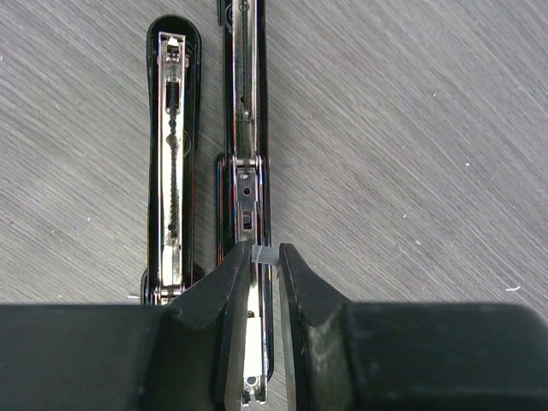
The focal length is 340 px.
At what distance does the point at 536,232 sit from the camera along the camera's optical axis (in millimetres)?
247

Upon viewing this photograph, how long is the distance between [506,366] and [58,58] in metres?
0.227

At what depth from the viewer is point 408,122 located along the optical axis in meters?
0.221

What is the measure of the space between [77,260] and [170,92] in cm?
11.2

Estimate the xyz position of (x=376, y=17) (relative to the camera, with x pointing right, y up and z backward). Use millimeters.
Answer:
(67, 121, -210)

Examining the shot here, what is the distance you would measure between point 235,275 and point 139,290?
12.6 cm

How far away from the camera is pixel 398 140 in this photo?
0.221m

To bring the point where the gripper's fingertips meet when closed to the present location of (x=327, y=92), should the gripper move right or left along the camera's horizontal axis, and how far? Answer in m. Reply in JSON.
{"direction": "right", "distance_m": 0.039}

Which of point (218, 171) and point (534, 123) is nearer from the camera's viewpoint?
point (218, 171)

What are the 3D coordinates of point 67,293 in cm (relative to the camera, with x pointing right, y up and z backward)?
(-11.9, -5.0, -19.7)

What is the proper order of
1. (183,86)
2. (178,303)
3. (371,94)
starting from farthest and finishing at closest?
(371,94)
(183,86)
(178,303)

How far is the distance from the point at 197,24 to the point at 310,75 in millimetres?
73

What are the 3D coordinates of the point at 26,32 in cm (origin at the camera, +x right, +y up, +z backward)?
(-13.0, 9.5, -17.9)

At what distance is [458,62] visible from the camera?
8.76 inches

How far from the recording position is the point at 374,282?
0.753 ft

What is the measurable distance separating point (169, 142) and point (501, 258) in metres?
0.243

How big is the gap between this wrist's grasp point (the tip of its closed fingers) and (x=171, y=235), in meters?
0.058

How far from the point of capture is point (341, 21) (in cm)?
20.7

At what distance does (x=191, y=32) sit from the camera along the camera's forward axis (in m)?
0.170

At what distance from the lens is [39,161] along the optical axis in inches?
7.36

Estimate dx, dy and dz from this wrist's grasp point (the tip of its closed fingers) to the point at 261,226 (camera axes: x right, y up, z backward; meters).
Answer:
(-0.002, 0.008, -0.036)

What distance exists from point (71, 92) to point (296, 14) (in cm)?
13.8

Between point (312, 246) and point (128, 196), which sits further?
point (312, 246)

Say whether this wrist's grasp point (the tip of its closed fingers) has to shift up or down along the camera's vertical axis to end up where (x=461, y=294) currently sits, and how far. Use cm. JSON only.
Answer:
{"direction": "down", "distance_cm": 4.4}

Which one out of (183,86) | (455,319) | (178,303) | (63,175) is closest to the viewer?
(455,319)

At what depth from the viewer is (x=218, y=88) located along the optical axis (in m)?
0.199

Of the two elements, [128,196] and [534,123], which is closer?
[128,196]
